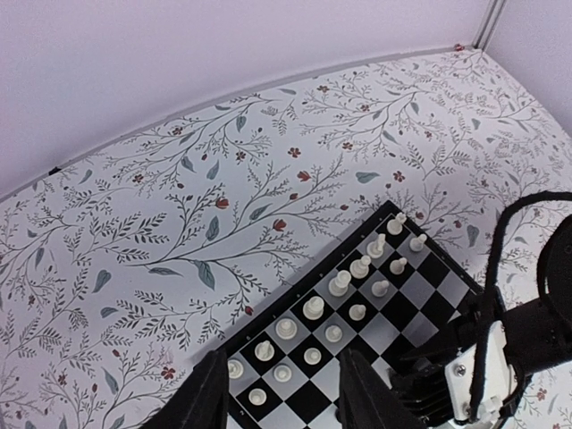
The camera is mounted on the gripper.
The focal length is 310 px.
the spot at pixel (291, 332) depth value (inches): 10.5
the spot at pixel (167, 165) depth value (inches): 15.3
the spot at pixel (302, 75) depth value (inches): 19.1
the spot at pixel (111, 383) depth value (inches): 9.9
